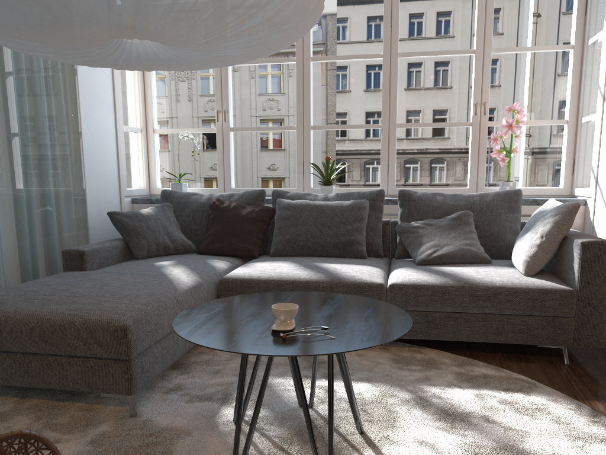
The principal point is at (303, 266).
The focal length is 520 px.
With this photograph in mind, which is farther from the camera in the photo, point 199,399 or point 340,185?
point 340,185

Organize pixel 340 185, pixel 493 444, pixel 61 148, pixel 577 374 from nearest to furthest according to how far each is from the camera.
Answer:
1. pixel 493 444
2. pixel 577 374
3. pixel 61 148
4. pixel 340 185

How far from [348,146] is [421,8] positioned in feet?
51.1

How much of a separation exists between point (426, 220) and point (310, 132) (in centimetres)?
135

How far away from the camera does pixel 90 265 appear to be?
10.3ft

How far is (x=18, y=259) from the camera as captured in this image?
10.0 ft

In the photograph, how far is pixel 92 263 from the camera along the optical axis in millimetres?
3155

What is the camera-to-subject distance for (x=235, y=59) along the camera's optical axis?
220 cm

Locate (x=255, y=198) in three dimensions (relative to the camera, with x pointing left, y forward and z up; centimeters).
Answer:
(35, 382, 50)

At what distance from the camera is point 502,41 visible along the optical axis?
50988 millimetres

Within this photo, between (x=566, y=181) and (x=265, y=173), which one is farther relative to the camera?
(x=265, y=173)

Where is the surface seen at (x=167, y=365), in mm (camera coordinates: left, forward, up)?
(624, 2406, -454)

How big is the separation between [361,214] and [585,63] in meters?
1.99

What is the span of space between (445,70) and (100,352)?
57.7 m

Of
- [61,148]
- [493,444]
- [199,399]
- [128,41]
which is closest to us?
[493,444]

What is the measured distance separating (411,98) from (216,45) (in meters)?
57.6

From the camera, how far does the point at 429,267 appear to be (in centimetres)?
310

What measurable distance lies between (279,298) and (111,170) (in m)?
2.44

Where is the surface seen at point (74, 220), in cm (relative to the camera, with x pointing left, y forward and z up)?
(156, 356, 31)

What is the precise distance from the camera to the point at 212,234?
3.65 metres

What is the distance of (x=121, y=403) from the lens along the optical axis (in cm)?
226

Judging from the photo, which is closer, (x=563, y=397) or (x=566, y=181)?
(x=563, y=397)

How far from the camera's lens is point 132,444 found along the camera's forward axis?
75.0 inches
